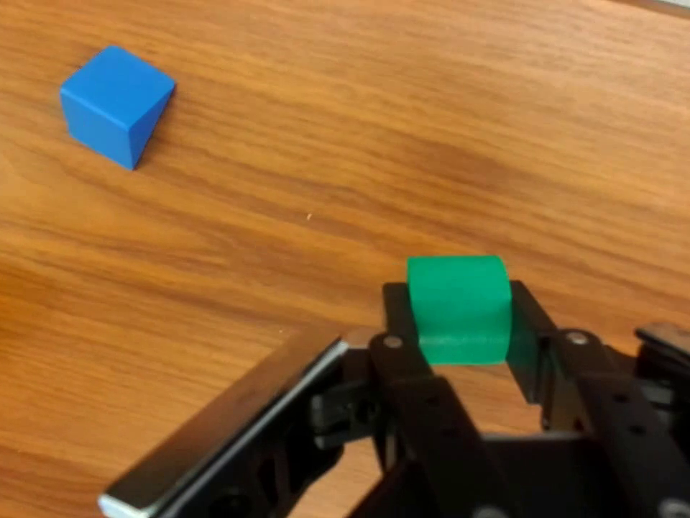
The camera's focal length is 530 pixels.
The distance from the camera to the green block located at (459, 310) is 15.2 centimetres.
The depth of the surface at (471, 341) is 14.9 centimetres.
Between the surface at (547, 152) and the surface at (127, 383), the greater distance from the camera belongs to the surface at (127, 383).
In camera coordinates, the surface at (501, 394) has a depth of 22.1 centimetres.
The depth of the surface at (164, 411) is 24.7 centimetres.
